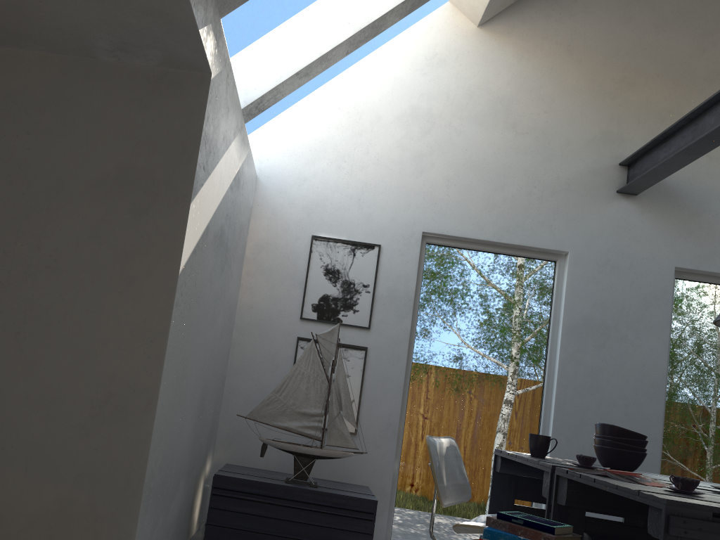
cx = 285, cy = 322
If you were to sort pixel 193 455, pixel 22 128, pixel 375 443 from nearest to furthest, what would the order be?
pixel 22 128 < pixel 193 455 < pixel 375 443

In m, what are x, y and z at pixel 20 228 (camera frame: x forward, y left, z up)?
(2.41, 1.03, 0.37)

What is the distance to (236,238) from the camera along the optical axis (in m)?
3.72

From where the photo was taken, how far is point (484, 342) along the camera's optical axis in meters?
4.17

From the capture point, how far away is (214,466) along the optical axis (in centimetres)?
405

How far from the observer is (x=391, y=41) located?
14.2 ft

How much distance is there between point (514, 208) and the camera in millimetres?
4168

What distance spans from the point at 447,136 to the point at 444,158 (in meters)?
0.16

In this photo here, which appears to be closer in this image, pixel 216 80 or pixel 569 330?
pixel 216 80

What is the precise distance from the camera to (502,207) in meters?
4.17

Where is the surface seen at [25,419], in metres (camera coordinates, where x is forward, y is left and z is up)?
(2.32, 0.98, -0.37)

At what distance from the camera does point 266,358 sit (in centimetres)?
412

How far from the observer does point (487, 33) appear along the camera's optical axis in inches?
170

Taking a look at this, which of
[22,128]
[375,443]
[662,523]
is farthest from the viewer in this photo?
[375,443]

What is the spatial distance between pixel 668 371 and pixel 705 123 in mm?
1607

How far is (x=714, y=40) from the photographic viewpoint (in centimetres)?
425

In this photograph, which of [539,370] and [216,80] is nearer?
[216,80]

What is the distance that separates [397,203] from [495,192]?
0.67m

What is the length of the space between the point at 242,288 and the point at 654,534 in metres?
2.88

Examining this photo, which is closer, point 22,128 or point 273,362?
point 22,128

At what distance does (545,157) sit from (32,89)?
10.8 feet

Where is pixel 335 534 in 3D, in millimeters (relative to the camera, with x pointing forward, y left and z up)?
(3358, -266, -1159)

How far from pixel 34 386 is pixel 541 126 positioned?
3678 millimetres
